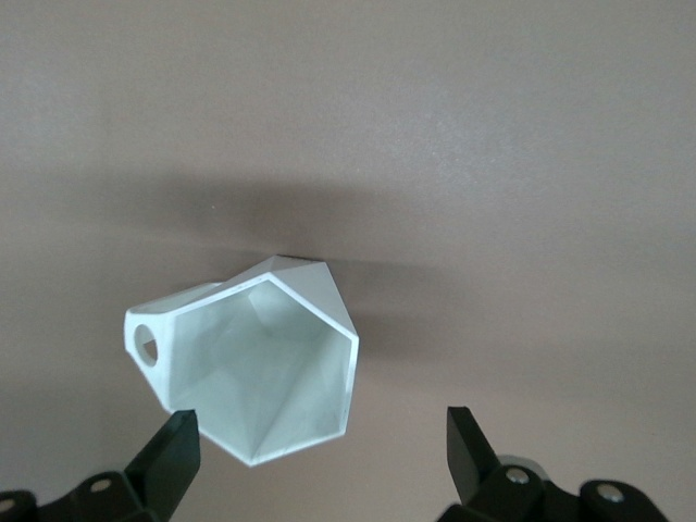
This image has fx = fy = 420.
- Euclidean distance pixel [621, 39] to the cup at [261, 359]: 265 mm.
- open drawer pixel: Not visible.
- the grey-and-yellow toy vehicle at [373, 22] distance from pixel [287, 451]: Not visible.
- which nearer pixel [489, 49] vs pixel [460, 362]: Pixel [489, 49].
